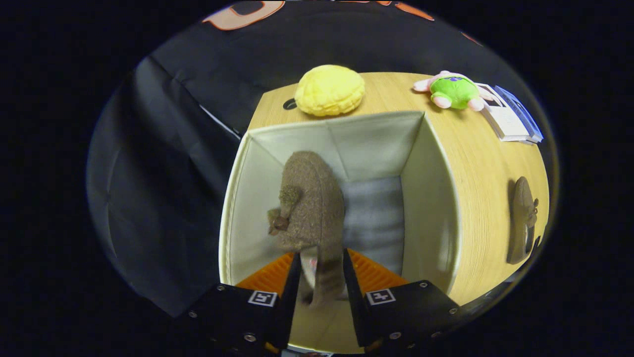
1. Which of these is closer to the viewer: the brown shoe seen at [309, 203] or the open box seen at [436, 198]?
The open box
2. how far away is the point at [379, 247] from the camera in this shot
Roughly is fine. Don't use digits.
Twenty-three centimetres
3. Please tell me the depth of the point at [376, 102] as seen from the camera. Roughly is fine. Don't use digits.
Thirty-four centimetres
4. Depth ordering question: the point at [265, 282] in front of the point at [303, 115] relative to the camera?
Yes
5. From the camera's point of view, is the point at [413, 268] or the point at [264, 270] farther away?
The point at [413, 268]
